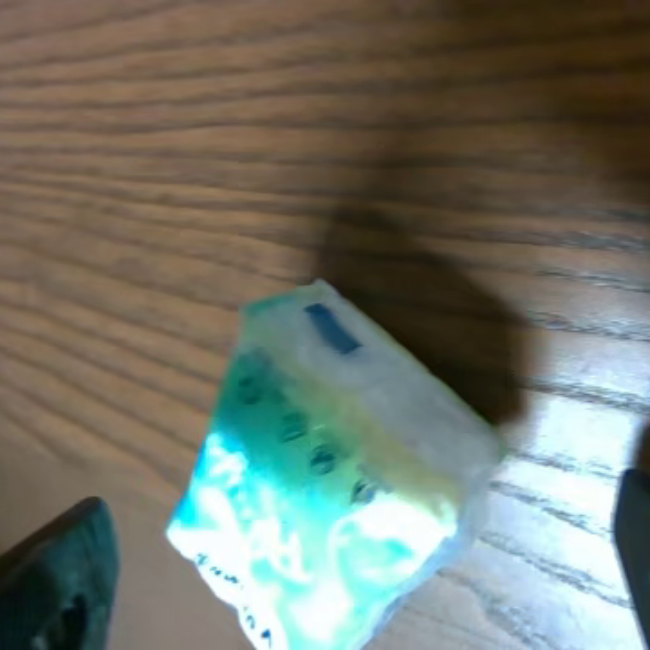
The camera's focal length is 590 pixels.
**Starting from the current fingertip position, how should the arm move in the gripper frame to reach the mint packet in cm?**
left 0.3 centimetres; up 0.6 centimetres; back 0.1 centimetres

